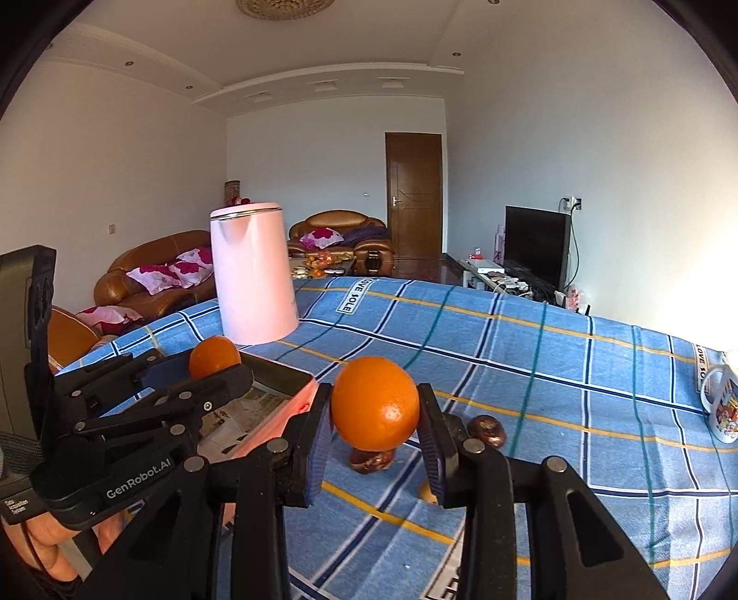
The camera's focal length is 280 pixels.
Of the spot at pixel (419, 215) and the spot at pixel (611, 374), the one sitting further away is the spot at pixel (419, 215).
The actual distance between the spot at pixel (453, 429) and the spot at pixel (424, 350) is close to thirty centimetres.
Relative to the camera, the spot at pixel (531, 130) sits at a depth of one hundred fifty-four centimetres.
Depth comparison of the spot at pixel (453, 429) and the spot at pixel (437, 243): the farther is the spot at pixel (437, 243).
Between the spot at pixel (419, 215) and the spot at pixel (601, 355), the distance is four hundred twenty-seven centimetres.
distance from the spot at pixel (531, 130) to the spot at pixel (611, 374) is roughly two hundred fifteen centimetres
